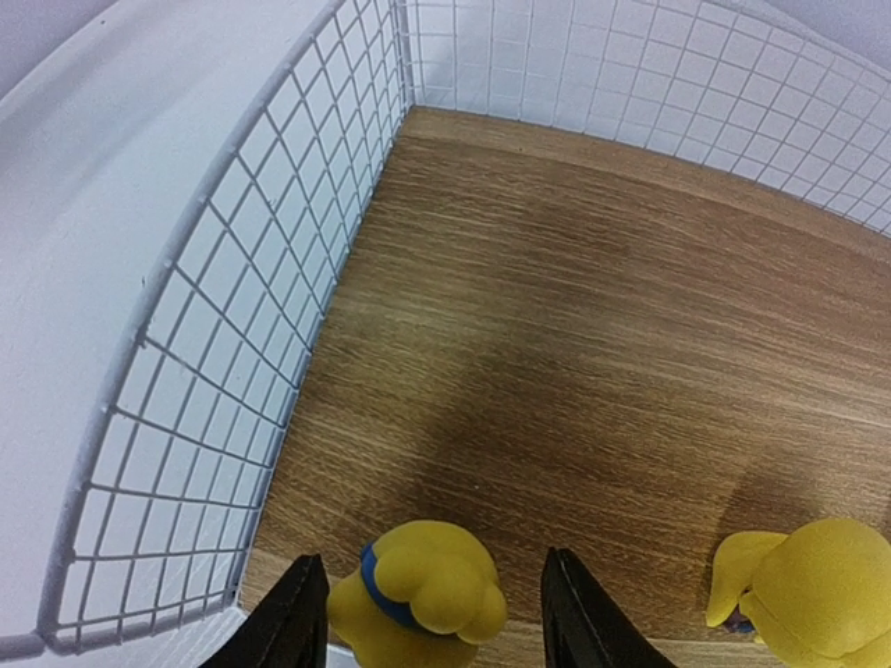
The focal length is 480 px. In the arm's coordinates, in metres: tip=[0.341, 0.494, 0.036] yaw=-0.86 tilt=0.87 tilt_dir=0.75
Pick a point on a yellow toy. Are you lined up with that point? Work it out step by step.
Yellow toy: at (419, 597)
Going straight down, the gripper lands at: (432, 578)
Error right in the picture ≈ -0.001 m
Error up in the picture ≈ -0.001 m
Picture right, in the arm's axes = (cos(yaw), sin(yaw)) = (cos(-0.86), sin(-0.86)) = (0.652, -0.758)
Picture up, in the arm's axes = (-sin(yaw), cos(yaw)) = (0.758, 0.652)
Move = error right * picture right + error up * picture up = -0.001 * (0.652, -0.758) + (-0.001) * (0.758, 0.652) = (-0.001, 0.000) m
Target = tip + move = (0.341, 0.494) + (-0.001, 0.000) = (0.340, 0.494) m
Distance to move = sqrt((-0.001)^2 + 0.000^2) = 0.001 m
Lined up (within 0.02 m)? 0.001 < 0.02, so yes
